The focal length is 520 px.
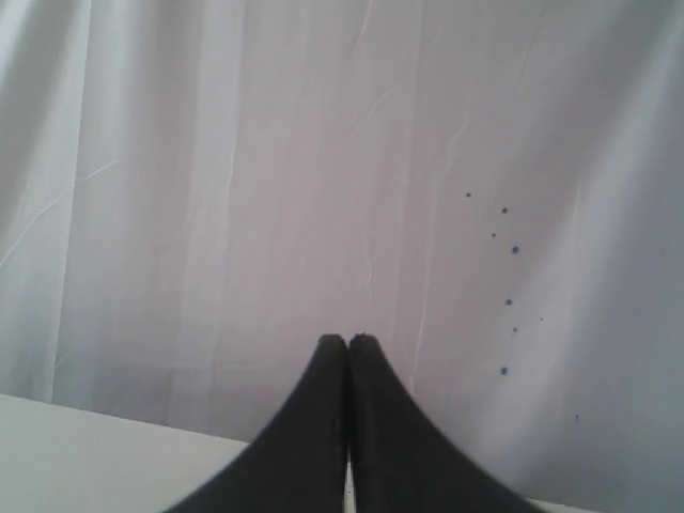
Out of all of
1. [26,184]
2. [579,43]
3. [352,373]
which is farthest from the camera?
[26,184]

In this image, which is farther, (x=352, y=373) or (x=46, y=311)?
(x=46, y=311)

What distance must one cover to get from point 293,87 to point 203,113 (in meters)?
0.13

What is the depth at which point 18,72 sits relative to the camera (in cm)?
73.9

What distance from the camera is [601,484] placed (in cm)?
72.4

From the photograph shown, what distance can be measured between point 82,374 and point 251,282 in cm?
28.4

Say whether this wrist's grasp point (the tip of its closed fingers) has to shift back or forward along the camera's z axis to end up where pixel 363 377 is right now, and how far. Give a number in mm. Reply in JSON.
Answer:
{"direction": "back", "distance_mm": 25}

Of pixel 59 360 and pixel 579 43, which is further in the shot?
pixel 59 360

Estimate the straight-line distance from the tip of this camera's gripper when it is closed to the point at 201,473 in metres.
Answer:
0.56

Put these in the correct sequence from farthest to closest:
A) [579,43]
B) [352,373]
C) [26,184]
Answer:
[26,184] > [579,43] > [352,373]

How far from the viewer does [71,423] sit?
66.4 centimetres

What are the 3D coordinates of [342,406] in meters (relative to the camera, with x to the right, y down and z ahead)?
(0.000, 0.029, 0.089)

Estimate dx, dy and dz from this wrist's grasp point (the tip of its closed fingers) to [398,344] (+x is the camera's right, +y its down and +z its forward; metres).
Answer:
(0.079, 0.124, 0.614)

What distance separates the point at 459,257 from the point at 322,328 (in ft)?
0.70

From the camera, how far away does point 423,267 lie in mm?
725

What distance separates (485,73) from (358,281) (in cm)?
32.8

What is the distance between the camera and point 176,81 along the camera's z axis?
0.74 m

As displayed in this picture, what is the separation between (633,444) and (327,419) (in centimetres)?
79.4

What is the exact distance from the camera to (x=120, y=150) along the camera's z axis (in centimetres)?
75.0

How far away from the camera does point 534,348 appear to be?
2.364ft

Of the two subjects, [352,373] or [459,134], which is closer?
[352,373]

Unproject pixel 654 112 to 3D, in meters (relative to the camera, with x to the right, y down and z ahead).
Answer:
(0.406, -0.155, 0.687)

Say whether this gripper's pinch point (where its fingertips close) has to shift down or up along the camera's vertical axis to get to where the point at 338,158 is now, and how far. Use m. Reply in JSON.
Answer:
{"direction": "up", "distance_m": 0.135}

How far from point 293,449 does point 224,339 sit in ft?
2.33

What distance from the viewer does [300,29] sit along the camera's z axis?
719mm

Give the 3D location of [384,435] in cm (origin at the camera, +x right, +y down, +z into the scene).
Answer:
(0.6, 2.9, 7.7)

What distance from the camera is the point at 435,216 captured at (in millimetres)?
719
